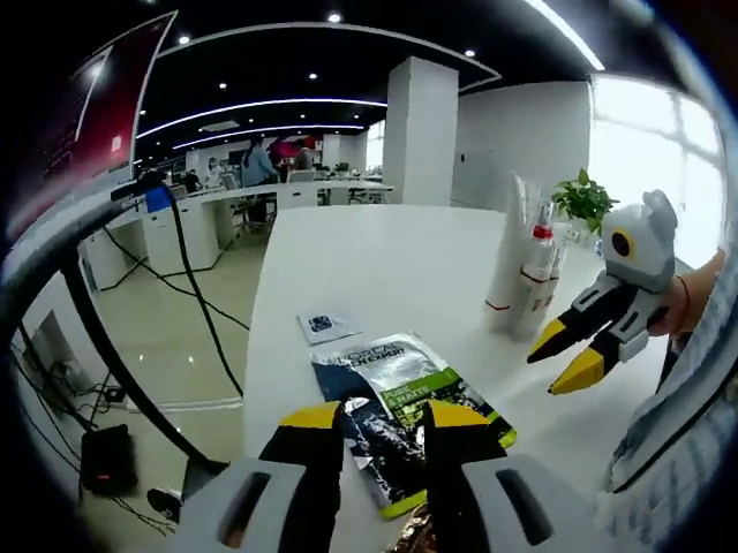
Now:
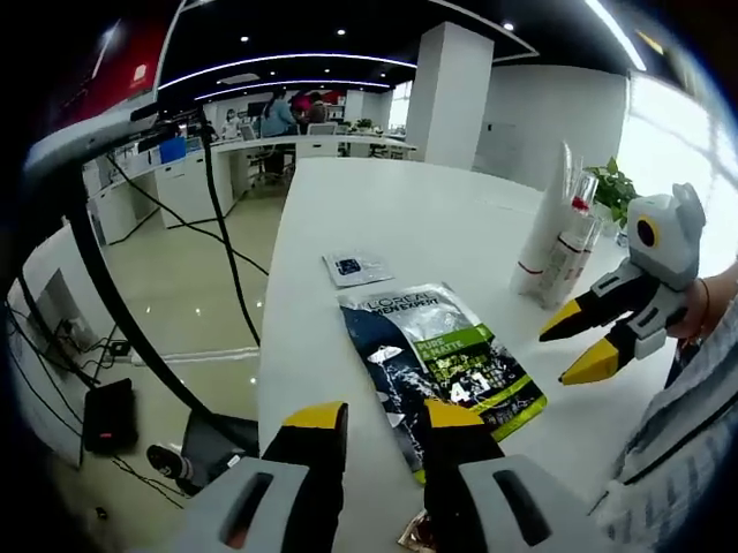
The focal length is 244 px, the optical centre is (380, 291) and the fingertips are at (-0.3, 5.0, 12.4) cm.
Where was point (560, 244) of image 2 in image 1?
[524, 277]
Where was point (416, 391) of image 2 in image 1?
[382, 437]
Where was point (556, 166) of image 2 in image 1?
[511, 198]
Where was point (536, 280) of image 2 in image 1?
[505, 315]
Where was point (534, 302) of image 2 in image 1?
[505, 337]
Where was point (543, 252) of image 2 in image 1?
[508, 288]
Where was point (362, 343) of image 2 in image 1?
[332, 396]
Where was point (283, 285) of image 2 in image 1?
[262, 342]
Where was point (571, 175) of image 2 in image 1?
[526, 206]
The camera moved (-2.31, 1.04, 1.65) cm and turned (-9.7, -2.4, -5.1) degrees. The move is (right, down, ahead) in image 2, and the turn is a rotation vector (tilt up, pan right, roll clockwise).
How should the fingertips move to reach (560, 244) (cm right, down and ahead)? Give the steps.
Match in image 1: (524, 277)
Lens distortion: too large to triangulate
Estimated depth ≈ 20.0 cm
Right of the camera ≈ 18.9 cm
Down from the camera ≈ -4.9 cm
Offset = (right, down, depth) − fingertips = (18.9, -4.9, 20.0) − (-0.3, 5.0, 12.4) = (19.2, -9.9, 7.6) cm
Between the fingers? no
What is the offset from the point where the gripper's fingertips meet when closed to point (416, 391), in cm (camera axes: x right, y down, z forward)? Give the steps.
Match in image 1: (382, 437)
Lens distortion: too large to triangulate
Estimated depth ≈ 14.9 cm
Right of the camera ≈ 2.4 cm
Down from the camera ≈ 6.5 cm
Offset = (right, down, depth) − fingertips = (2.4, 6.5, 14.9) − (-0.3, 5.0, 12.4) = (2.7, 1.5, 2.5) cm
Between the fingers? no
